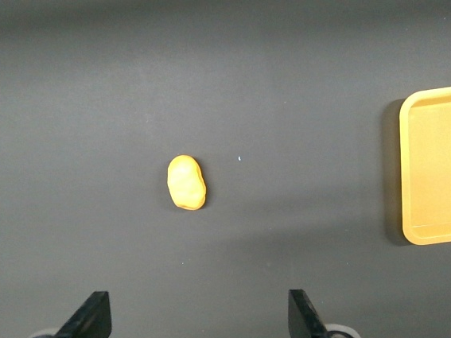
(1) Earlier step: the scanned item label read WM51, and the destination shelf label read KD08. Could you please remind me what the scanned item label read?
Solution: It read WM51
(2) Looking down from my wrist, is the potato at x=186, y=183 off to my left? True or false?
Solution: True
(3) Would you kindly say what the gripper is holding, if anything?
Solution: Nothing at all
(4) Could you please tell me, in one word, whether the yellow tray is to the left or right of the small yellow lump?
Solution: Right
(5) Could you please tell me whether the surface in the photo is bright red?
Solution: No, the surface is grey.
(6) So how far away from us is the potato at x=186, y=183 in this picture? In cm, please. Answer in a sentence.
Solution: The photo places the potato at x=186, y=183 at a depth of 50.5cm.
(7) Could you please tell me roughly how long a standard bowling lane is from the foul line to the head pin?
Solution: It is about 60 feet, or roughly 18 metres, long.
